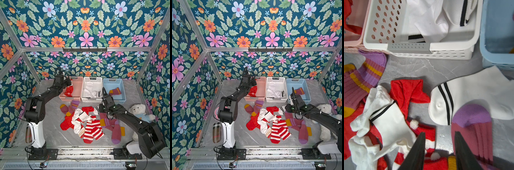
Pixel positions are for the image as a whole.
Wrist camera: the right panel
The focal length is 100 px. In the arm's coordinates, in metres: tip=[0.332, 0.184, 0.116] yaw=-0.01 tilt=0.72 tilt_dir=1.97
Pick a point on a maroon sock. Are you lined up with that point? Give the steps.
Maroon sock: at (472, 116)
Where the gripper would land if lowered straight down: (452, 121)
Offset right in the picture ≈ 0.033 m
Offset up in the picture ≈ 0.009 m
Picture right, in the arm's axes = (cos(yaw), sin(yaw)) = (cos(-0.01), sin(-0.01)) = (1.000, -0.010)
Picture up, in the arm's axes = (-sin(yaw), cos(yaw)) = (0.010, 1.000)
Move = offset right × picture right + offset up × picture up = 0.033 × (1.000, -0.010) + 0.009 × (0.010, 1.000) = (0.033, 0.009) m
Target = tip + move = (0.332, 0.184) + (0.033, 0.009) = (0.365, 0.193) m
Distance to move = √(0.033² + 0.009²) = 0.034 m
Lined up (within 0.02 m)? 0.034 ≥ 0.02, so no
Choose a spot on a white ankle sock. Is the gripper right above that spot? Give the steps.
White ankle sock: at (480, 94)
Where the gripper would land if lowered straight down: (452, 121)
Offset right in the picture ≈ 0.051 m
Offset up in the picture ≈ 0.046 m
Picture right, in the arm's axes = (cos(yaw), sin(yaw)) = (cos(-0.01), sin(-0.01)) = (1.000, -0.010)
Picture up, in the arm's axes = (-sin(yaw), cos(yaw)) = (0.010, 1.000)
Move = offset right × picture right + offset up × picture up = 0.051 × (1.000, -0.010) + 0.046 × (0.010, 1.000) = (0.051, 0.045) m
Target = tip + move = (0.332, 0.184) + (0.051, 0.045) = (0.383, 0.229) m
Distance to move = √(0.051² + 0.045²) = 0.068 m
Lined up (within 0.02 m)? 0.068 ≥ 0.02, so no
